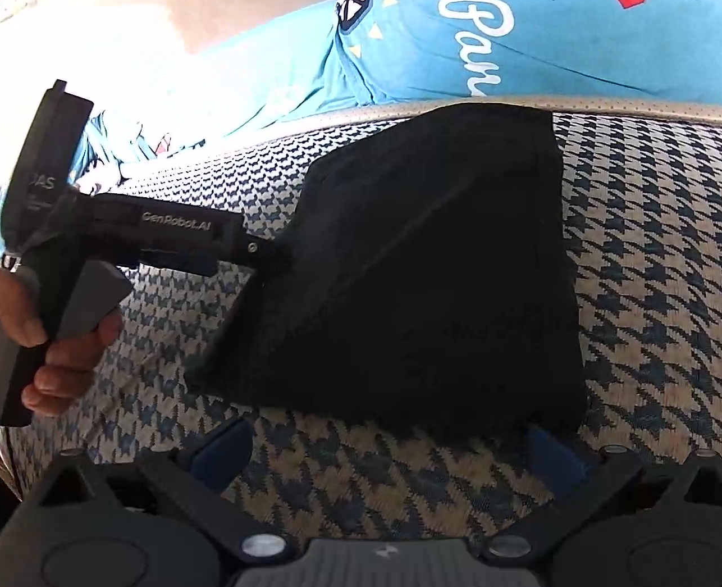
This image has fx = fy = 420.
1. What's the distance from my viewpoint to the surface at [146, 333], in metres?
0.307m
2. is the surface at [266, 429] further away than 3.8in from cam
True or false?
true
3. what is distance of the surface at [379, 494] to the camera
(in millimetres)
147mm
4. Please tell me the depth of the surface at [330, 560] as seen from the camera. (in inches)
2.0in
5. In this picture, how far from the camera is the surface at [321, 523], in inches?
5.7in
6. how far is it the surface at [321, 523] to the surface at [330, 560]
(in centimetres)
10.6cm
